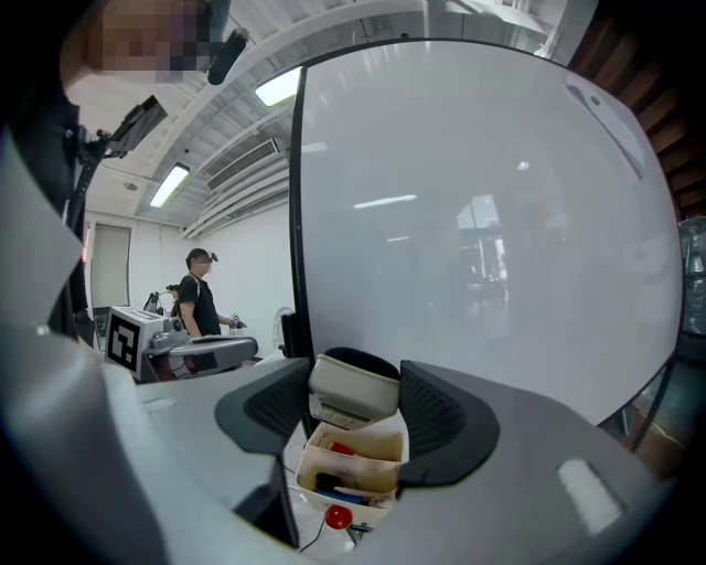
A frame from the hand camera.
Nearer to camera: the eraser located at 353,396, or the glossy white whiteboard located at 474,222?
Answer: the eraser
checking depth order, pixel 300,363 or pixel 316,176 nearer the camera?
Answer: pixel 300,363
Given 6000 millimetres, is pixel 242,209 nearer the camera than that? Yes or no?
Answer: yes
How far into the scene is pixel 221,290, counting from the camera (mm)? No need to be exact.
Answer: 2531 millimetres
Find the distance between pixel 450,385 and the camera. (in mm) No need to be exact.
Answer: 54 millimetres
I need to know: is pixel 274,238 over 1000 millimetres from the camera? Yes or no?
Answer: yes
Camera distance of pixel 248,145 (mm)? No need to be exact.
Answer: 1424 millimetres
